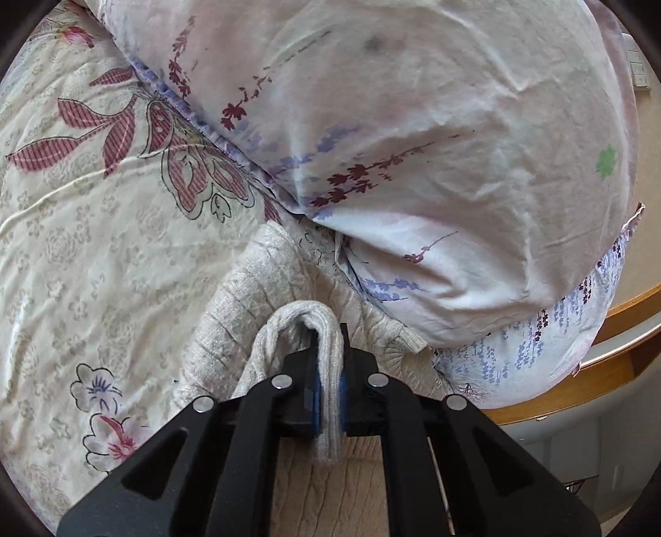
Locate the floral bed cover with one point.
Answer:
[103,255]

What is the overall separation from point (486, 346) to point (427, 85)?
32.0 centimetres

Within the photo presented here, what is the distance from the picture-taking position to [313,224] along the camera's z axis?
0.164 metres

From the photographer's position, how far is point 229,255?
4.34 inches

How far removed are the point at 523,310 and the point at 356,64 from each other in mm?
220

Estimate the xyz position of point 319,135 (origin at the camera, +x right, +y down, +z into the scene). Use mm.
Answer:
(-4, -53, 92)

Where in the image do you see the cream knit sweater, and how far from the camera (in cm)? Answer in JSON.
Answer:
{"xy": [265, 297], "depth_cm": 10.2}

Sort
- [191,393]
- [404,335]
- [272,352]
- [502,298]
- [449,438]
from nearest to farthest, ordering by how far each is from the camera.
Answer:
[449,438] → [191,393] → [272,352] → [502,298] → [404,335]

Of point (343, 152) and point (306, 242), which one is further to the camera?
point (306, 242)

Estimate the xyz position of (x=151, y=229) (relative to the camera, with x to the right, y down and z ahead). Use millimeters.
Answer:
(-70, -15, 81)

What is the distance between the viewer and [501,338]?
26.6 centimetres

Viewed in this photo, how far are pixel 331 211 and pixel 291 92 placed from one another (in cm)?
6.9

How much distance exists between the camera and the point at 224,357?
86 mm

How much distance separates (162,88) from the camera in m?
0.084

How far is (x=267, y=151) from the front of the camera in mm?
108

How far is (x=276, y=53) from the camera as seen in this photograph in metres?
0.062

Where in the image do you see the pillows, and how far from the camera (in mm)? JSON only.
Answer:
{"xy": [413, 144], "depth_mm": 88}

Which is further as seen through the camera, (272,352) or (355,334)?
(355,334)

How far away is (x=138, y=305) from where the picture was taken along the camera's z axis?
7.2cm

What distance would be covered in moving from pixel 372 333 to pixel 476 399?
383mm
